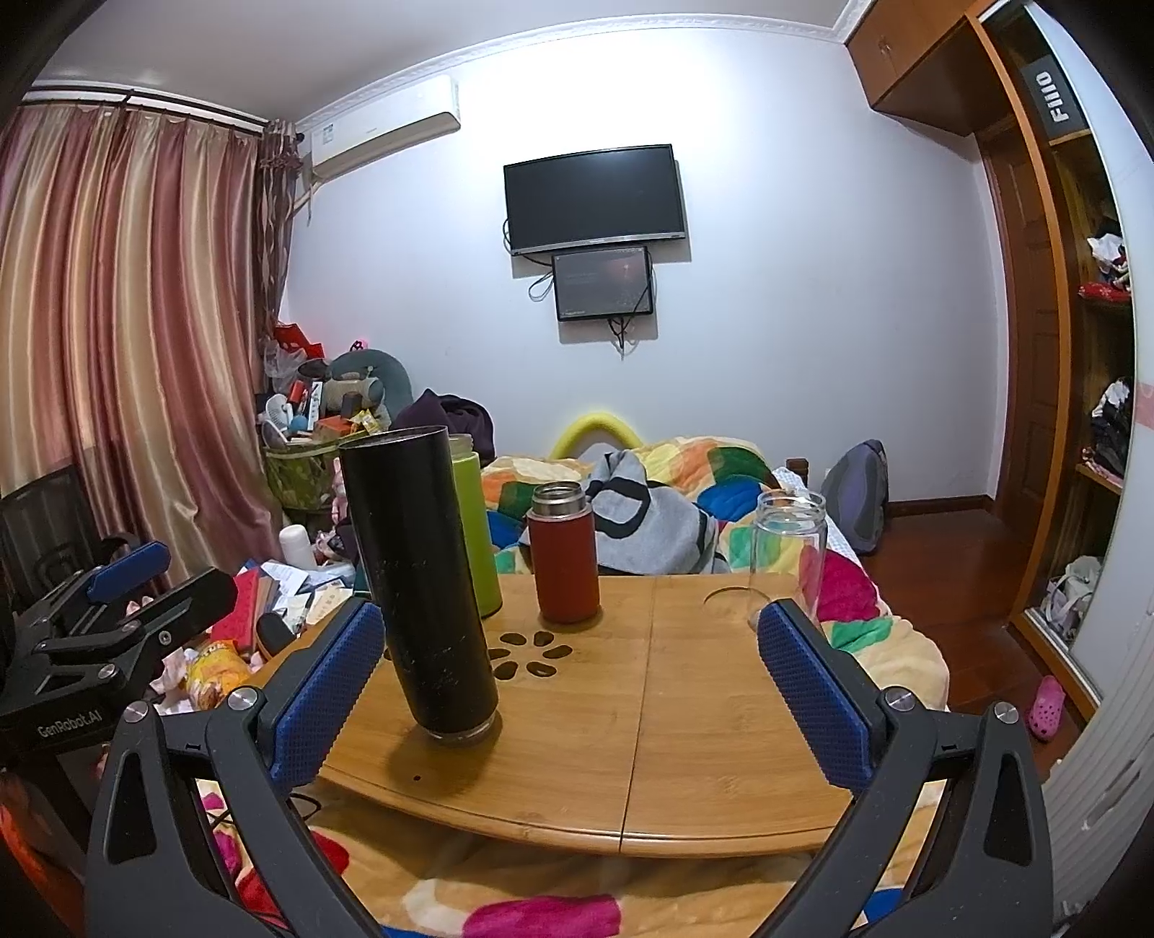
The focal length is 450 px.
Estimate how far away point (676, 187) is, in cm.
152.9
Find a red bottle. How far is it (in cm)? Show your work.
Pixel: (562, 542)
Opposite edges: (557, 483), (570, 623)
Size in the image = √((570 − 557)² + (623 − 483)²) = 141 px
Actual size ≈ 13.8 cm
Depth = focal length × actual size / size in the image = 450 × 13.8 / 141 = 44.0 cm
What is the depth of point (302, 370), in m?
1.986
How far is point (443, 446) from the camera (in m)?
0.227
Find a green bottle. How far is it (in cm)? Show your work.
Pixel: (467, 464)
Opposite edges: (461, 434), (490, 615)
Size in the image = √((490 − 461)² + (615 − 434)²) = 183 px
Actual size ≈ 18.7 cm
Depth = focal length × actual size / size in the image = 450 × 18.7 / 183 = 46.0 cm
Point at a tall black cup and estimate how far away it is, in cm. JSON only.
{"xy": [398, 477], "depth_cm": 20.8}
